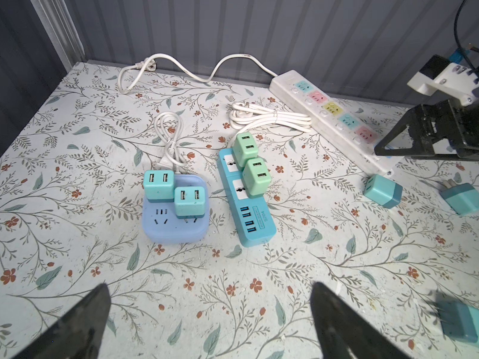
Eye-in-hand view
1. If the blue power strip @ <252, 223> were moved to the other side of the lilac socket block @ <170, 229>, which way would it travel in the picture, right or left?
left
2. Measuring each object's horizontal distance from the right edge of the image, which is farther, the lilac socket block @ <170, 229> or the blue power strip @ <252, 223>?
the lilac socket block
